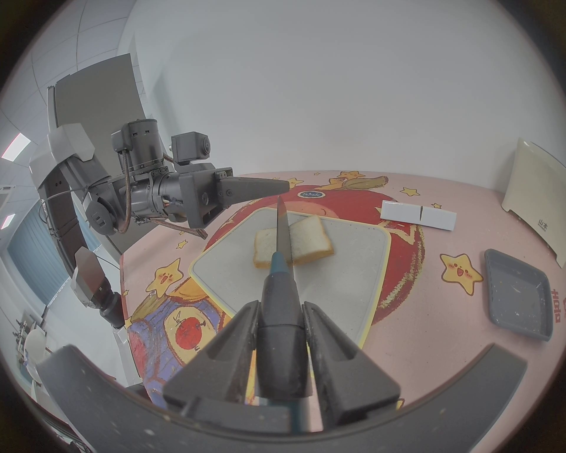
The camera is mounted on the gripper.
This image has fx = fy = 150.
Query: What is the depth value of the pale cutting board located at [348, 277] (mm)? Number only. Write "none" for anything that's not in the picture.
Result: 143
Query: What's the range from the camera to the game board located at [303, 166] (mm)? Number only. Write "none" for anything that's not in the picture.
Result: none
